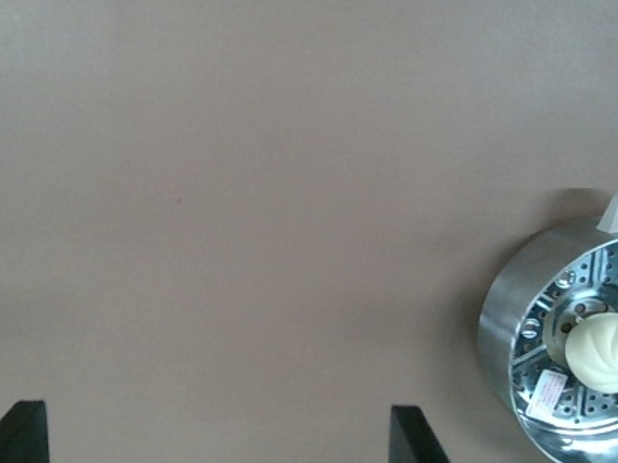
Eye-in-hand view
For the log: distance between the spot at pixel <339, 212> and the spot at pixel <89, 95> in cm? Around 25.9 centimetres.
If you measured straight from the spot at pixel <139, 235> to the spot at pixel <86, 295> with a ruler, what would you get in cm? Around 8.1 centimetres.
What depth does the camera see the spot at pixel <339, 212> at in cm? Around 56.6 centimetres.
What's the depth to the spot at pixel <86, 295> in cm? Around 55.9 centimetres.
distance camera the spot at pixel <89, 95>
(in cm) Around 51.6 centimetres.
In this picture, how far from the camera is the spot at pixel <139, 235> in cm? Around 55.1 centimetres.
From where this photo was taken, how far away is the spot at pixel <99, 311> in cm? Around 56.5 centimetres.
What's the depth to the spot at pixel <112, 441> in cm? Around 59.7 centimetres.
